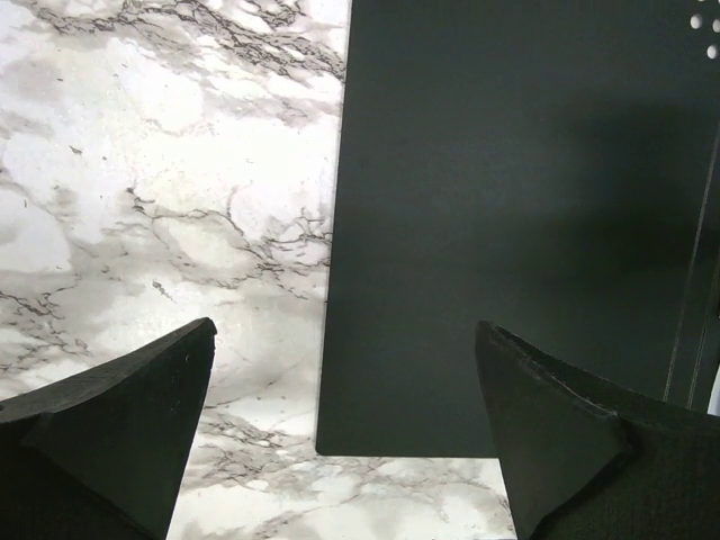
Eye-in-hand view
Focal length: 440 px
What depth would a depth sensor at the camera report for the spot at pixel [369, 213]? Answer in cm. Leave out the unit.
26
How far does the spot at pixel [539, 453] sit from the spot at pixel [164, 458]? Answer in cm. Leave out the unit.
9
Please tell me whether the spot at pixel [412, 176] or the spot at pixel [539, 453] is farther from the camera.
spot at pixel [412, 176]
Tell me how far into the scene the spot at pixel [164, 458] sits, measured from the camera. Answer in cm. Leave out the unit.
11
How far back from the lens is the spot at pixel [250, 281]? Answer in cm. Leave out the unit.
25
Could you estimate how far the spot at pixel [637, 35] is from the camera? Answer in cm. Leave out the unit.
26
